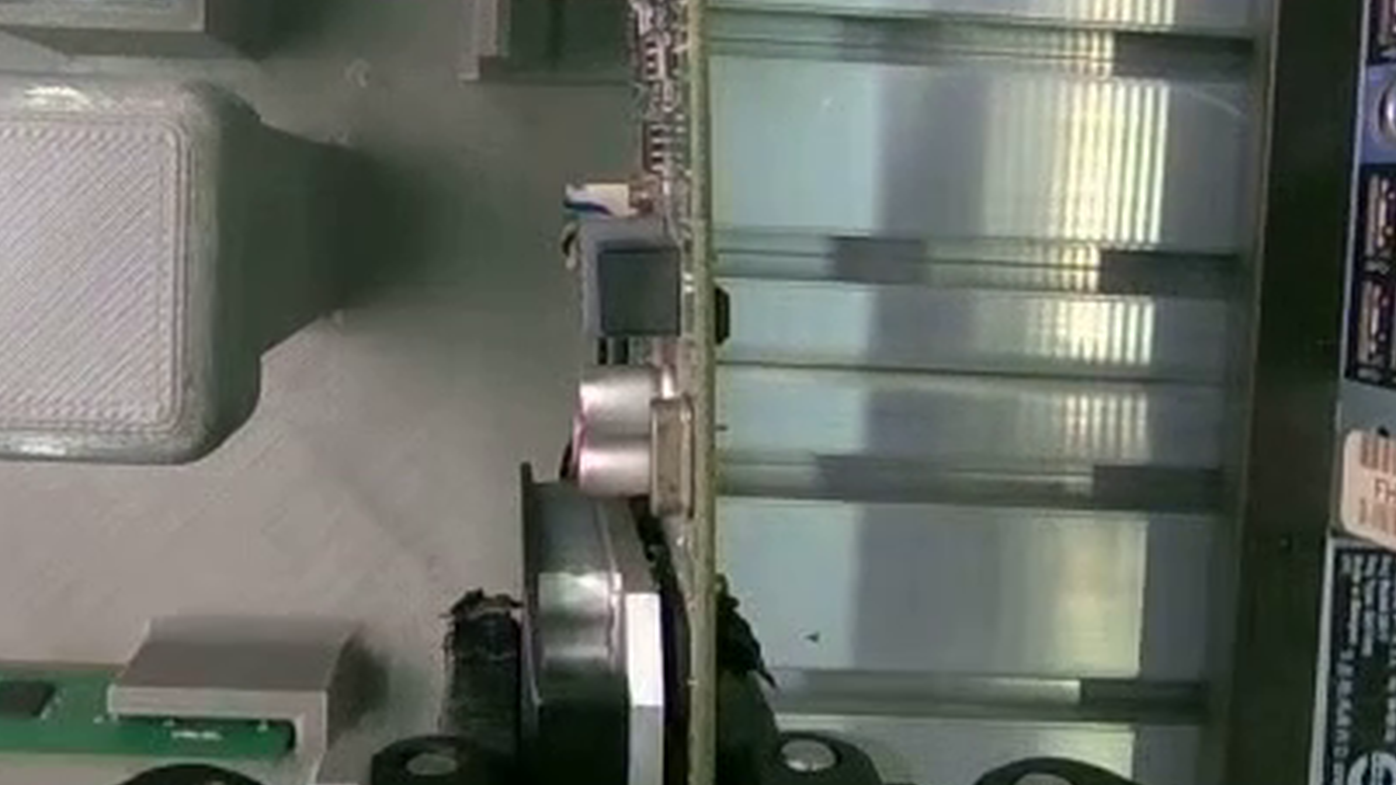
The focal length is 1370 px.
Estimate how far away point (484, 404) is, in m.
0.237
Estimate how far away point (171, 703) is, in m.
0.214
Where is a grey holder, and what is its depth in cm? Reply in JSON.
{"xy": [88, 251], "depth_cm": 9.5}
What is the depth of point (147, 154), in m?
0.096
